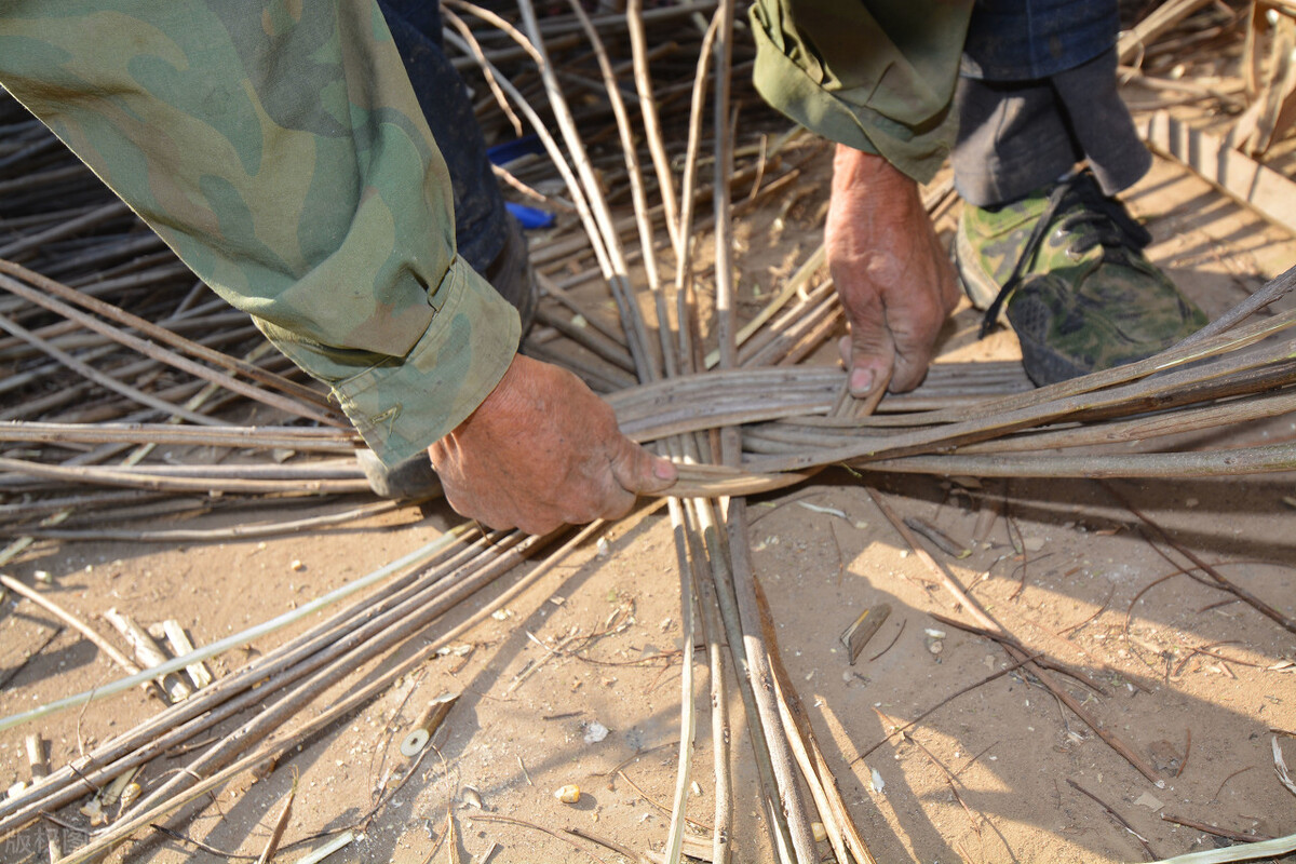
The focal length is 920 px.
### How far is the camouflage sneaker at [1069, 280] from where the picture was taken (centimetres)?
About 71.1 centimetres

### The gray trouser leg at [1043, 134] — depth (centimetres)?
About 76.5 centimetres

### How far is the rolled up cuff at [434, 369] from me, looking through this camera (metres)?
About 0.508 metres

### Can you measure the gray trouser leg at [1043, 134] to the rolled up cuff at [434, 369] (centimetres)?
About 55.6 centimetres

